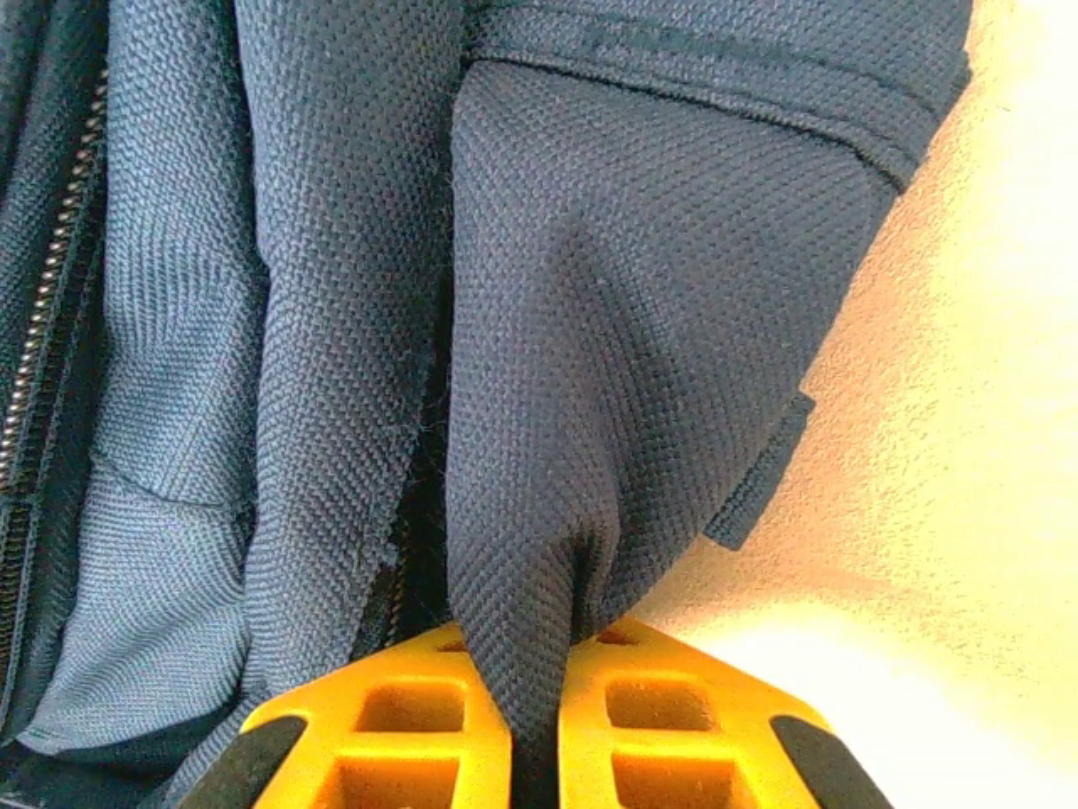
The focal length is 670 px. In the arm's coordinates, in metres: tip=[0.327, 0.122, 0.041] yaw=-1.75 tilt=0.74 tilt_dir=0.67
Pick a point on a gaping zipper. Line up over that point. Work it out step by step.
Gaping zipper: pixel (27, 413)
Going straight down, the gripper lands at: (640, 587)
Offset right in the image: about -0.065 m
Offset up in the image: about 0.032 m
Image right, in the arm's axes = (cos(yaw), sin(yaw)) = (cos(-1.75), sin(-1.75)) = (-0.178, -0.984)
Image up, in the arm's axes = (-sin(yaw), cos(yaw)) = (0.984, -0.178)
Move = offset right * image right + offset up * image up = -0.065 * (-0.178, -0.984) + 0.032 * (0.984, -0.178) = (0.043, 0.058) m
Target = tip + move = (0.327, 0.122) + (0.043, 0.058) = (0.370, 0.180) m
Length of the move = sqrt(0.043^2 + 0.058^2) = 0.072 m
Lined up to begin with (within 0.02 m)? 0.072 >= 0.02, so no
